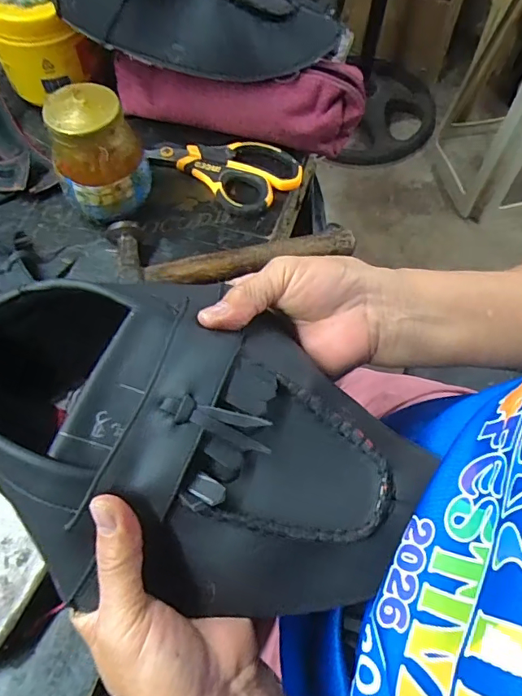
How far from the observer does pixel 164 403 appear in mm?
235

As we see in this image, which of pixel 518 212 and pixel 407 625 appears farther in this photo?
pixel 518 212

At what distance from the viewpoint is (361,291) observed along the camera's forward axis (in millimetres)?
286

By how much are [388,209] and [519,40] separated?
2.038 ft

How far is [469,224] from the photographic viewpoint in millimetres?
1375

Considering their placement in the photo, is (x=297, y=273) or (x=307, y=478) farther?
(x=297, y=273)

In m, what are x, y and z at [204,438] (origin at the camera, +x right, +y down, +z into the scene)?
(-0.027, 0.043, 0.236)

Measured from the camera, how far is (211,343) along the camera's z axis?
257mm

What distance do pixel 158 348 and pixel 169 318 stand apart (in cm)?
2.0

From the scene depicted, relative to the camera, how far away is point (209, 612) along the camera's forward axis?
0.829 ft

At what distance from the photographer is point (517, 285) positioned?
0.999 ft

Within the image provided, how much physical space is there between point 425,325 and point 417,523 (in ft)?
0.388

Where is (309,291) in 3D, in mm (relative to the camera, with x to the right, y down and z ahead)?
(27, -32, 281)

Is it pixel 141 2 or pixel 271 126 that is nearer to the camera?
pixel 141 2

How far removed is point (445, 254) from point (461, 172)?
26.1 cm

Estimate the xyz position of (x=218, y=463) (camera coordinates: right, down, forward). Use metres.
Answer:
(-0.020, 0.055, 0.237)

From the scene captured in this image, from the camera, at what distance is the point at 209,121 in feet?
1.514

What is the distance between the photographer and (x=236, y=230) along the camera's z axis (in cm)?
42.6

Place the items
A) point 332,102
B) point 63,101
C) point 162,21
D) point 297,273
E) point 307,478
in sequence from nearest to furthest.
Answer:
1. point 307,478
2. point 297,273
3. point 63,101
4. point 162,21
5. point 332,102

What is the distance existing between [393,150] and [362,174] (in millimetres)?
162

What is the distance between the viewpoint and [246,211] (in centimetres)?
42.8

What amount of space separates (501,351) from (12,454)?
0.274 metres

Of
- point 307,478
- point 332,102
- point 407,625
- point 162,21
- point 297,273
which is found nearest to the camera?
point 407,625
